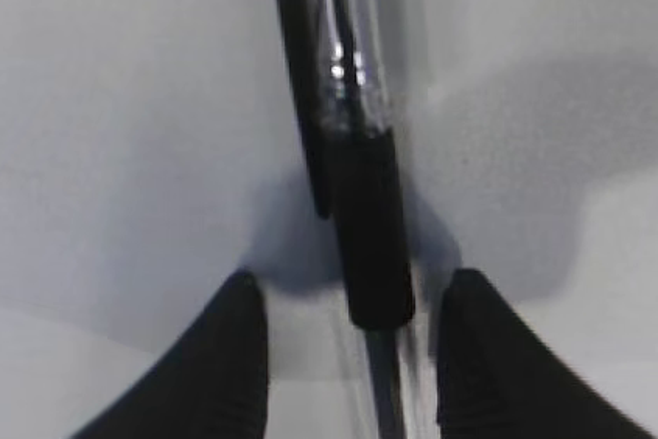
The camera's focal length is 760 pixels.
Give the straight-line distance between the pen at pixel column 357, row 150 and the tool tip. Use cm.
Close to 2.9 centimeters.
